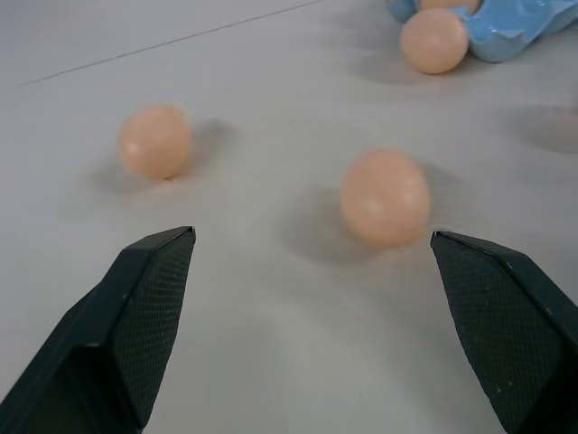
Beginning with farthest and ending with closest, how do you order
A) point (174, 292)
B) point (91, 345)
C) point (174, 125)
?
point (174, 125) > point (174, 292) > point (91, 345)

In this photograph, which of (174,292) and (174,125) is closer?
(174,292)

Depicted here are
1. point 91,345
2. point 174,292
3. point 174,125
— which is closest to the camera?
point 91,345

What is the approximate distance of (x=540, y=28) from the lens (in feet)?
0.737

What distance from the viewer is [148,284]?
0.070 metres

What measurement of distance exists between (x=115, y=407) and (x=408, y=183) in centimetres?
13.1

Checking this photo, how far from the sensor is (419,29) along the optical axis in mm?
234

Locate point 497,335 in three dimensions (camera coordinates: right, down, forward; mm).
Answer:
(43, 24, 72)

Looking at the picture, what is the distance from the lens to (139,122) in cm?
20.3

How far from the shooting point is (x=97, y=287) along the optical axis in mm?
66

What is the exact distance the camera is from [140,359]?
67 mm

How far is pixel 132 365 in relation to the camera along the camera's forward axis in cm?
6.4

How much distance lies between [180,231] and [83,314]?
0.038 m

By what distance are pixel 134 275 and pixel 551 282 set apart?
8.1 cm

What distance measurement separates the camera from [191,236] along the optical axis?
101 millimetres

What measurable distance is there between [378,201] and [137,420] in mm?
117

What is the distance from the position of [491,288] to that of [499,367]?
0.62 inches

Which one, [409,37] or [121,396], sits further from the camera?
[409,37]

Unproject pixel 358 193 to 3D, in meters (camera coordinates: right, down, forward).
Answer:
(0.032, -0.011, 0.157)

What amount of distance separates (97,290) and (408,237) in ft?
0.396

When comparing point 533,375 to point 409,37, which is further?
point 409,37

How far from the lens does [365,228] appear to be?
15.4 centimetres

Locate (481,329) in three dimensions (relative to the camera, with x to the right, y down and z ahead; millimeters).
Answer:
(43, 25, 78)
